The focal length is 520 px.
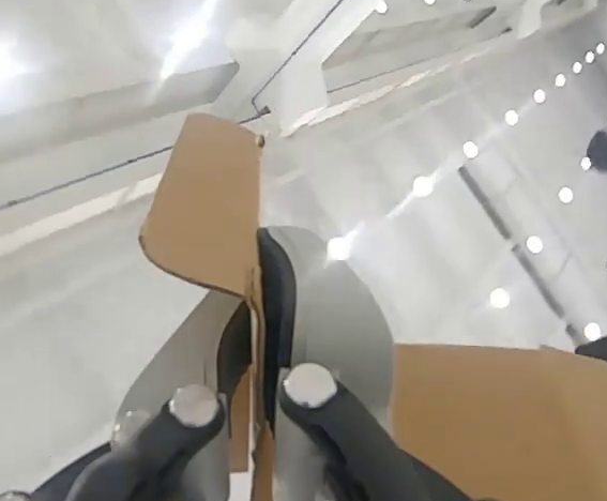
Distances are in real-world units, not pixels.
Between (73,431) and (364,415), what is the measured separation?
4.040m

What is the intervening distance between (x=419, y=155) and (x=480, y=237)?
1155 mm

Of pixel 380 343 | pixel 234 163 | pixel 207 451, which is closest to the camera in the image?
pixel 207 451

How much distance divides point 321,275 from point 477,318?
18.924 ft

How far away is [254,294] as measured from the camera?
106 millimetres

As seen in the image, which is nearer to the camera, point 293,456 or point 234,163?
point 293,456

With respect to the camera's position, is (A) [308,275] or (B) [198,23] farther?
(B) [198,23]

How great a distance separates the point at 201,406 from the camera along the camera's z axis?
8.3cm

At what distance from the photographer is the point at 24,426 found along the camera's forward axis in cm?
340.3

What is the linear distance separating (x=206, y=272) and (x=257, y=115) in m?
5.438

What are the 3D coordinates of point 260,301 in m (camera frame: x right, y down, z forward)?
(-0.008, 0.010, 0.106)

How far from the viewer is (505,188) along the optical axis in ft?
21.241

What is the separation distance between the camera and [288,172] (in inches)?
211.43

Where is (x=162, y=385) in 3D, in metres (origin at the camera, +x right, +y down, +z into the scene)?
(-0.025, 0.025, 0.094)

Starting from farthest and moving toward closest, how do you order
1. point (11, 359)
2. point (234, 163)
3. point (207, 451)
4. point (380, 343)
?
point (11, 359) → point (234, 163) → point (380, 343) → point (207, 451)

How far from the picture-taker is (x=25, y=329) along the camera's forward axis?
3.673m

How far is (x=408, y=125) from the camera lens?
21.071 ft

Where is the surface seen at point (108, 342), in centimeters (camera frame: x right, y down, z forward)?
(-150.2, 72.3, 393.3)

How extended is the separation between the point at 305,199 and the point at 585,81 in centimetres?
443.0

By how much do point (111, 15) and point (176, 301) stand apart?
2570 mm

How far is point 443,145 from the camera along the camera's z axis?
6462mm

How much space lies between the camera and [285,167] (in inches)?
212.23

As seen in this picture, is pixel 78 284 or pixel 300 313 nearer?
pixel 300 313
